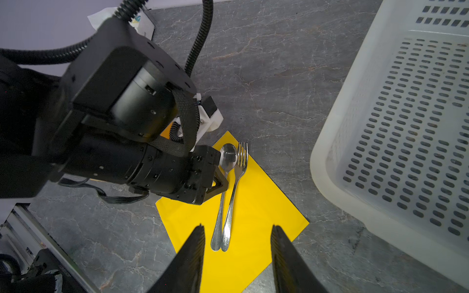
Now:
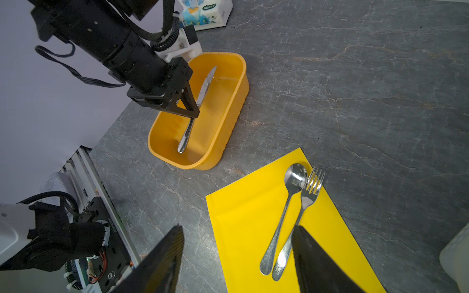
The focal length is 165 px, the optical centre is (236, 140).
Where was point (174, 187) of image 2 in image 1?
[125, 207]
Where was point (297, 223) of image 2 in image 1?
[234, 193]
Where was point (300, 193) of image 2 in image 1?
[233, 168]
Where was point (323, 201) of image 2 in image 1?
[252, 168]
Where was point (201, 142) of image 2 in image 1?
hidden
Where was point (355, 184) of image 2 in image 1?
[273, 145]
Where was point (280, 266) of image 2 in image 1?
[226, 237]
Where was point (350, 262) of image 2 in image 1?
[279, 208]
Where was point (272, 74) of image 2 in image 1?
[197, 77]
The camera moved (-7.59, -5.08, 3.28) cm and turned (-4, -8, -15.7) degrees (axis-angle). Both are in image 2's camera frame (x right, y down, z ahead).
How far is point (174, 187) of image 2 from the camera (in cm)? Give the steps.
Same point in image 1: (125, 207)
Lens distortion: small, but non-square pixels can throw off triangulation
Depth by eye ≈ 35.7 cm
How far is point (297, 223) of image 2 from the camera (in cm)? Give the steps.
Same point in image 1: (234, 193)
Lens distortion: small, but non-square pixels can throw off triangulation
Depth by eye ≈ 25.0 cm
